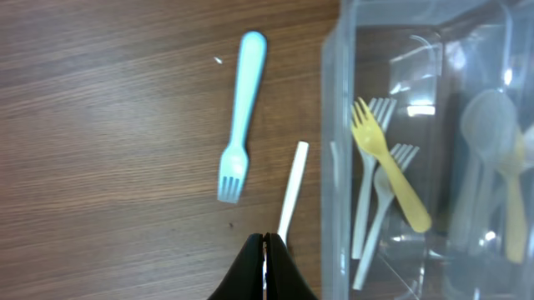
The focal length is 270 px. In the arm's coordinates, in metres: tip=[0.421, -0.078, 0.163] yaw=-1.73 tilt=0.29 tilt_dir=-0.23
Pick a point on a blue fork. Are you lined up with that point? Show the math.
Blue fork: pixel (232, 167)
Spot straight below the gripper: (262, 155)
Gap right in the image ≈ -0.029 m
Gap up in the image ≈ -0.011 m
Image right, in the arm's axes = (cos(yaw), sin(yaw)) = (cos(-1.73), sin(-1.73)) = (-0.159, -0.987)
Image up, in the arm's axes = (-sin(yaw), cos(yaw)) = (0.987, -0.159)
Move = gap right × image right + gap up × image up = -0.029 × (-0.159, -0.987) + (-0.011) × (0.987, -0.159) = (-0.006, 0.030) m
Goal = tip + move = (0.421, -0.078) + (-0.006, 0.030) = (0.415, -0.048) m
Distance to move = √((-0.006)² + 0.030²) = 0.031 m
Lined up (within 0.02 m)? 0.031 ≥ 0.02, so no
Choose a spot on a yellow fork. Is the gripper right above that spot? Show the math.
Yellow fork: pixel (368, 133)
Spot straight below the gripper: (262, 155)
Gap right in the image ≈ 0.102 m
Gap up in the image ≈ 0.022 m
Image right, in the arm's axes = (cos(yaw), sin(yaw)) = (cos(-1.73), sin(-1.73)) = (-0.159, -0.987)
Image up, in the arm's axes = (-sin(yaw), cos(yaw)) = (0.987, -0.159)
Move = gap right × image right + gap up × image up = 0.102 × (-0.159, -0.987) + 0.022 × (0.987, -0.159) = (0.005, -0.104) m
Goal = tip + move = (0.421, -0.078) + (0.005, -0.104) = (0.426, -0.182) m
Distance to move = √(0.005² + (-0.104)²) = 0.104 m
Lined up (within 0.02 m)? 0.104 ≥ 0.02, so no
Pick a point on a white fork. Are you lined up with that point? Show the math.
White fork: pixel (382, 105)
Spot straight below the gripper: (262, 155)
Gap right in the image ≈ 0.115 m
Gap up in the image ≈ 0.050 m
Image right, in the arm's axes = (cos(yaw), sin(yaw)) = (cos(-1.73), sin(-1.73)) = (-0.159, -0.987)
Image up, in the arm's axes = (-sin(yaw), cos(yaw)) = (0.987, -0.159)
Move = gap right × image right + gap up × image up = 0.115 × (-0.159, -0.987) + 0.050 × (0.987, -0.159) = (0.031, -0.121) m
Goal = tip + move = (0.421, -0.078) + (0.031, -0.121) = (0.452, -0.199) m
Distance to move = √(0.031² + (-0.121)²) = 0.125 m
Lined up (within 0.02 m)? 0.125 ≥ 0.02, so no
